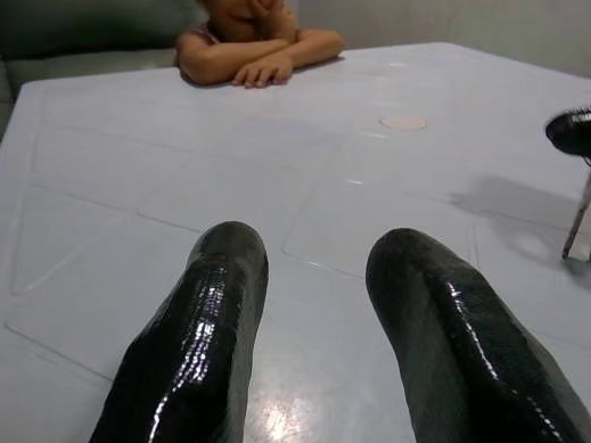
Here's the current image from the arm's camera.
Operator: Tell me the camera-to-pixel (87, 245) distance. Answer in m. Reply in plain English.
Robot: 0.279 m from the camera.
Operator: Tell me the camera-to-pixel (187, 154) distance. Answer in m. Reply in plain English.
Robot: 0.410 m from the camera.
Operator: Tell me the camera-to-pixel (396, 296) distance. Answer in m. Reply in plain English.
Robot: 0.091 m from the camera.
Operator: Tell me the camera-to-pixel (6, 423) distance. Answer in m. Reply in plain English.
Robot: 0.170 m from the camera.
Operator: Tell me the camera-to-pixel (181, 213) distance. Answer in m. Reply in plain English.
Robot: 0.315 m from the camera.
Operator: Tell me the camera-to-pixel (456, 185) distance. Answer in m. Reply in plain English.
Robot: 0.350 m from the camera.
